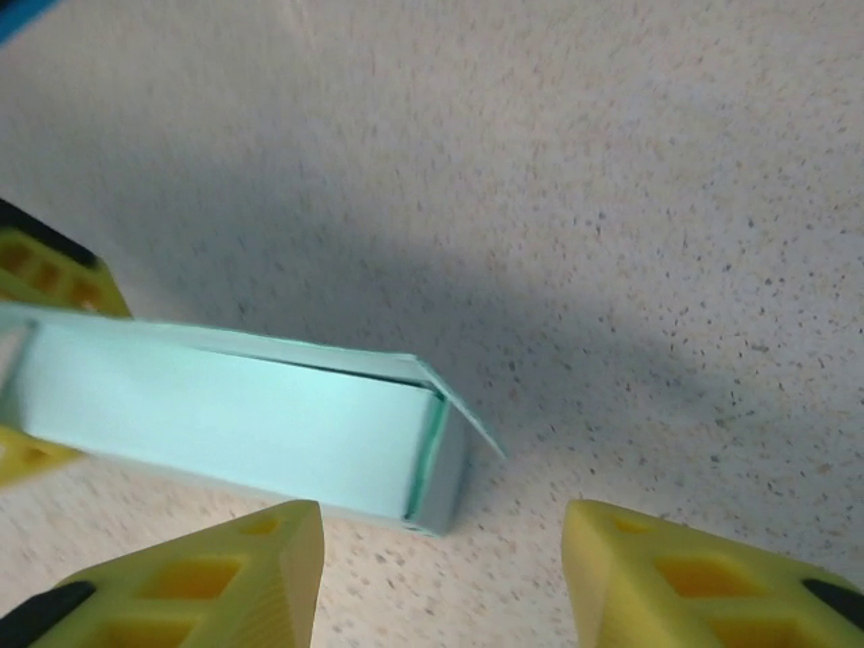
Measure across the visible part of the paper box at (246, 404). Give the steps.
Actual size ~ 4.6 cm
Edges: (230, 485), (260, 336)
Apparent size = sqrt((260 - 230)**2 + (485 - 336)**2) = 152 px
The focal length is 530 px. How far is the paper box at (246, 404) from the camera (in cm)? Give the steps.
Depth = focal length * actual size / apparent size = 530 * 4.6 / 152 = 16.0 cm
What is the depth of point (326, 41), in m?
0.426
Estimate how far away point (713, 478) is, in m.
0.235
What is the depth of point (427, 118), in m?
0.367
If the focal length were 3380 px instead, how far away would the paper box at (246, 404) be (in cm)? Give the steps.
Depth = focal length * actual size / apparent size = 3380 * 4.6 / 152 = 102.3 cm
